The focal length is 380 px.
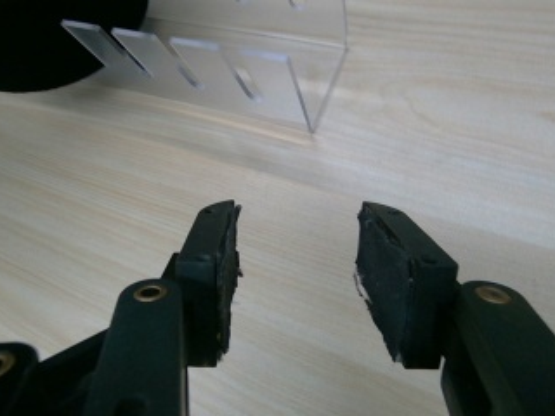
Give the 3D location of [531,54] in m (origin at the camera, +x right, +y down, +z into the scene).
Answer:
(0.137, -0.083, 0.207)

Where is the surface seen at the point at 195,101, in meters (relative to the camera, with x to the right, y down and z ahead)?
(-0.055, -0.071, 0.247)

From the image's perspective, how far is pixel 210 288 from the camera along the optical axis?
7.6cm

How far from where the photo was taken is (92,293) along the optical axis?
0.23m

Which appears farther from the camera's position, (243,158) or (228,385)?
(243,158)

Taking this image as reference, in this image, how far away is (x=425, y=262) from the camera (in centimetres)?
7.4

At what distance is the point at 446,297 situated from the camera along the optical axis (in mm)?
75

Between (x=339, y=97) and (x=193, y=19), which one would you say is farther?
(x=193, y=19)

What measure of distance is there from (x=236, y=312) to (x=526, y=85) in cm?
19.7

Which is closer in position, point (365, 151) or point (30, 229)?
point (365, 151)

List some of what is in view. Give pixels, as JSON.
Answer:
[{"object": "stand", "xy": [245, 70]}]

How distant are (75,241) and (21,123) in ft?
0.40

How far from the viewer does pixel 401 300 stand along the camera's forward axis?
0.258 feet

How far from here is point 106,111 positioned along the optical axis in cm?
27.2

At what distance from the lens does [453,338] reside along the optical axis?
73mm

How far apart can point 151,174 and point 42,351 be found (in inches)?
5.06

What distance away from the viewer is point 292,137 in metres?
0.23

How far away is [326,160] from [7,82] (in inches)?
7.69
